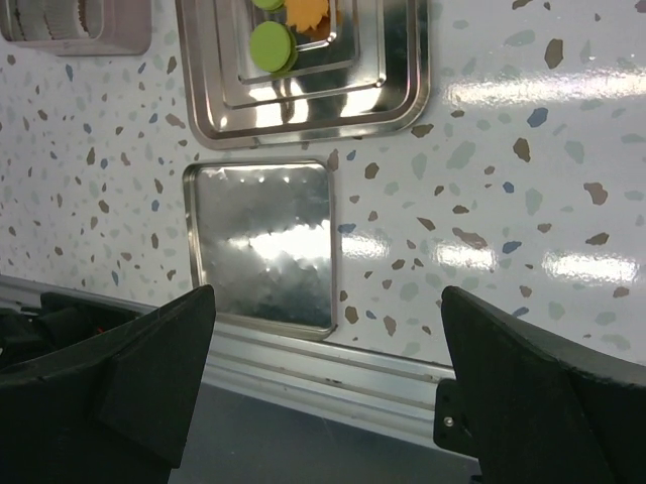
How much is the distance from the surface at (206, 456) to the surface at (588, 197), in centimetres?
Roughly 54.3 centimetres.
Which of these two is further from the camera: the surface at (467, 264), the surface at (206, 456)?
I'd go with the surface at (206, 456).
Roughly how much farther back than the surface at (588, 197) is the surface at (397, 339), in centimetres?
Depth difference is 8.9 centimetres.
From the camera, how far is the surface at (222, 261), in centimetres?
That's 46.2 centimetres.
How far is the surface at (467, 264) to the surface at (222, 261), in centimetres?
27.1 centimetres
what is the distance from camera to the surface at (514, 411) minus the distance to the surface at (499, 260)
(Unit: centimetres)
Approximately -24.5 centimetres.
